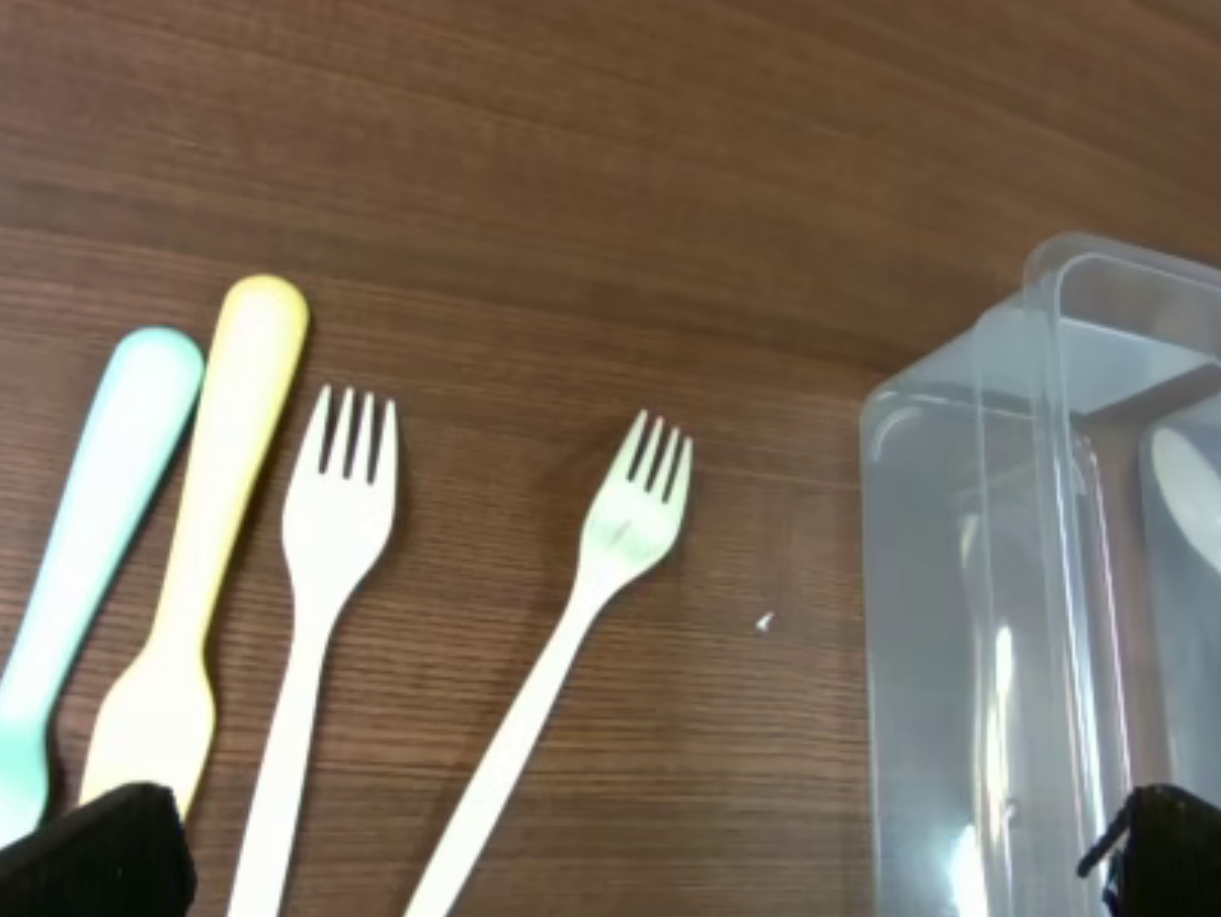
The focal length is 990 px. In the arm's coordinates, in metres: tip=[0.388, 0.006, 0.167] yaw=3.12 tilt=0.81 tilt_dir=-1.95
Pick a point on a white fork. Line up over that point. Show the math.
White fork: pixel (633, 526)
Going straight down, the gripper lands at: (413, 799)
Gap right in the picture ≈ 0.055 m
Gap up in the picture ≈ 0.076 m
Picture right, in the arm's axes = (cos(yaw), sin(yaw)) = (cos(3.12), sin(3.12)) = (-1.000, 0.022)
Picture up, in the arm's axes = (-sin(yaw), cos(yaw)) = (-0.022, -1.000)
Move = gap right × picture right + gap up × picture up = 0.055 × (-1.000, 0.022) + 0.076 × (-0.022, -1.000) = (-0.057, -0.075) m
Goal = tip + move = (0.388, 0.006) + (-0.057, -0.075) = (0.331, -0.069) m
Distance to move = √((-0.057)² + (-0.075)²) = 0.094 m
Lined up to begin with (within 0.02 m)? 0.094 ≥ 0.02, so no
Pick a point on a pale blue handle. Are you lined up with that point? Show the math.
Pale blue handle: pixel (147, 396)
Going straight down, the gripper lands at: (413, 799)
Gap right in the picture ≈ -0.076 m
Gap up in the picture ≈ 0.096 m
Picture right, in the arm's axes = (cos(yaw), sin(yaw)) = (cos(3.12), sin(3.12)) = (-1.000, 0.022)
Picture up, in the arm's axes = (-sin(yaw), cos(yaw)) = (-0.022, -1.000)
Move = gap right × picture right + gap up × picture up = -0.076 × (-1.000, 0.022) + 0.096 × (-0.022, -1.000) = (0.074, -0.098) m
Goal = tip + move = (0.388, 0.006) + (0.074, -0.098) = (0.462, -0.092) m
Distance to move = √(0.074² + (-0.098)²) = 0.123 m
Lined up (within 0.02 m)? 0.123 ≥ 0.02, so no
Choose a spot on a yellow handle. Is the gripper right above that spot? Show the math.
Yellow handle: pixel (262, 320)
Going straight down, the gripper lands at: (413, 799)
Gap right in the picture ≈ -0.052 m
Gap up in the picture ≈ 0.122 m
Picture right, in the arm's axes = (cos(yaw), sin(yaw)) = (cos(3.12), sin(3.12)) = (-1.000, 0.022)
Picture up, in the arm's axes = (-sin(yaw), cos(yaw)) = (-0.022, -1.000)
Move = gap right × picture right + gap up × picture up = -0.052 × (-1.000, 0.022) + 0.122 × (-0.022, -1.000) = (0.049, -0.123) m
Goal = tip + move = (0.388, 0.006) + (0.049, -0.123) = (0.437, -0.117) m
Distance to move = √(0.049² + (-0.123)²) = 0.132 m
Lined up (within 0.02 m)? 0.132 ≥ 0.02, so no
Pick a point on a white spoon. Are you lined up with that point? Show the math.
White spoon: pixel (1198, 496)
Going straight down, the gripper lands at: (413, 799)
Gap right in the picture ≈ 0.288 m
Gap up in the picture ≈ 0.112 m
Picture right, in the arm's axes = (cos(yaw), sin(yaw)) = (cos(3.12), sin(3.12)) = (-1.000, 0.022)
Picture up, in the arm's axes = (-sin(yaw), cos(yaw)) = (-0.022, -1.000)
Move = gap right × picture right + gap up × picture up = 0.288 × (-1.000, 0.022) + 0.112 × (-0.022, -1.000) = (-0.290, -0.106) m
Goal = tip + move = (0.388, 0.006) + (-0.290, -0.106) = (0.098, -0.100) m
Distance to move = √((-0.290)² + (-0.106)²) = 0.309 m
Lined up (within 0.02 m)? 0.309 ≥ 0.02, so no
